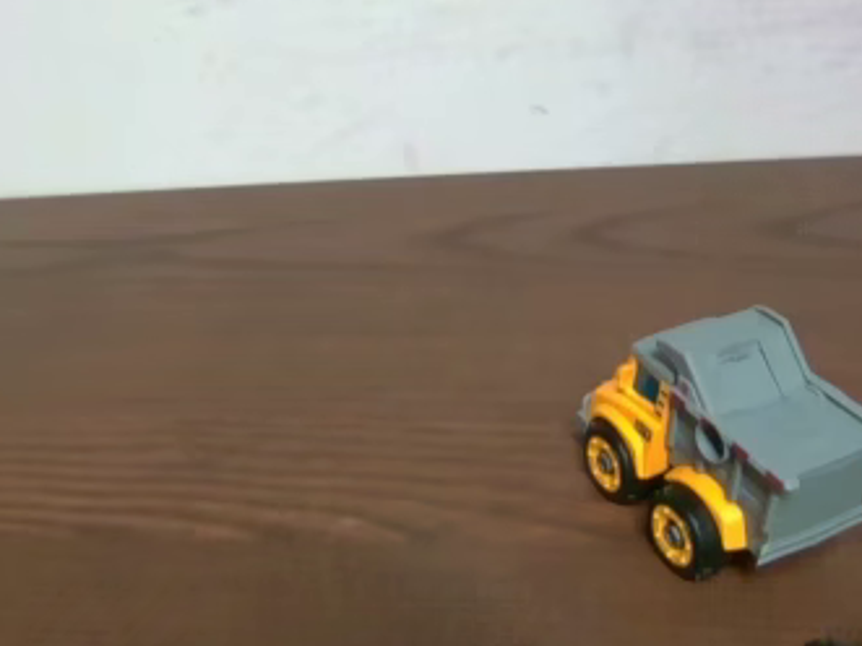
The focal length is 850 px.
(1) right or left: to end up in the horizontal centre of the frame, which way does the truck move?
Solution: left
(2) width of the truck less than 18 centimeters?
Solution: Yes.
